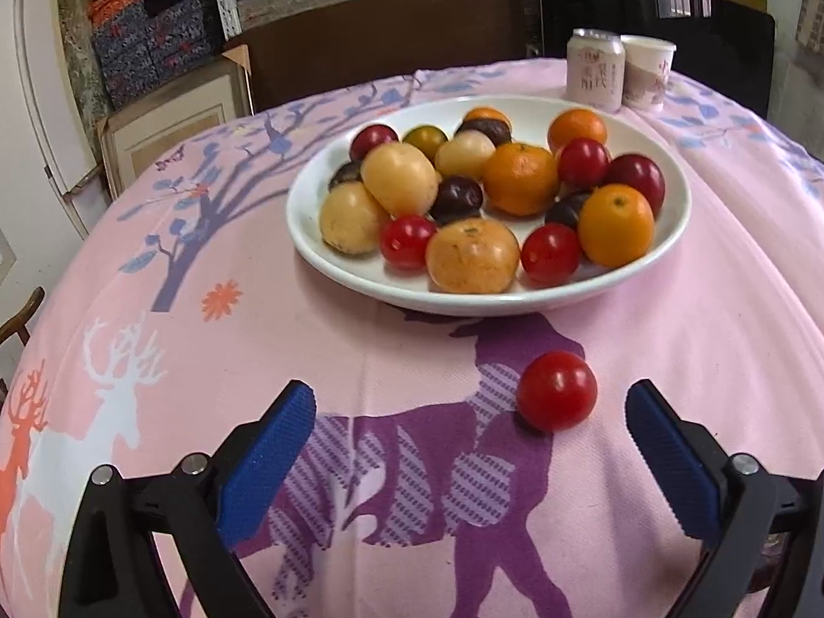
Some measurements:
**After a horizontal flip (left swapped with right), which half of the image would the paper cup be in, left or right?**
left

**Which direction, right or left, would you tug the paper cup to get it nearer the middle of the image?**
left

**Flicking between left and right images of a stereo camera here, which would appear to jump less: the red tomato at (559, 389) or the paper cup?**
the paper cup

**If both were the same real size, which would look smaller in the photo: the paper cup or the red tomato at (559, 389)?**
the paper cup

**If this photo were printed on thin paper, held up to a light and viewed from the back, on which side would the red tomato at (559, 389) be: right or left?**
left

